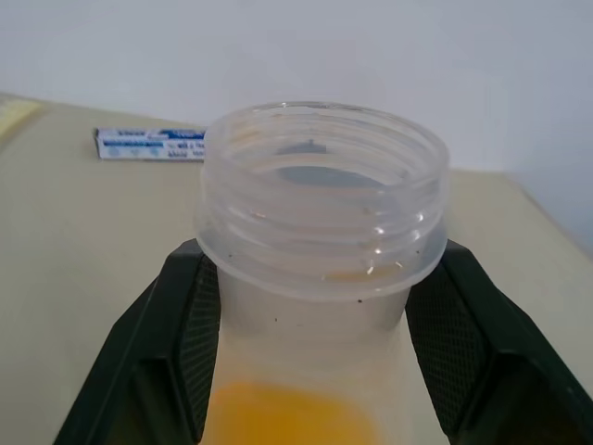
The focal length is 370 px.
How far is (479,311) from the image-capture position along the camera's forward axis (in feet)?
0.204

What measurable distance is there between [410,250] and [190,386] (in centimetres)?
4.8

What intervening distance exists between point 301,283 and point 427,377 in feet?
0.113

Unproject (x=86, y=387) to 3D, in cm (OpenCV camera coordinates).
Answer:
(-3.2, 2.6, 5.7)

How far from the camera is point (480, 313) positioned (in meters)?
0.062

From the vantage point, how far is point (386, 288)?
68 millimetres

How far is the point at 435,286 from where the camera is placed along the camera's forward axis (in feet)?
0.235

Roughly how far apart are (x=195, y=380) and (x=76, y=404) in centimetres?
1.9

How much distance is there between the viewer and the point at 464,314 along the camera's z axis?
6.3cm

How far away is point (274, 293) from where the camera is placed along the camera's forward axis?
0.067 m

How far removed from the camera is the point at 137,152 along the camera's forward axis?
0.498 m

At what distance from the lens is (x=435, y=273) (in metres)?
0.072

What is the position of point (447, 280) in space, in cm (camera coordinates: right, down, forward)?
(3.0, 1.1, 6.9)

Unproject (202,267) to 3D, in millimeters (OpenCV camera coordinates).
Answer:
(-17, 9, 71)

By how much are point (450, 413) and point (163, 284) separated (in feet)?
0.192

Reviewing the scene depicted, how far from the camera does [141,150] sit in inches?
19.65
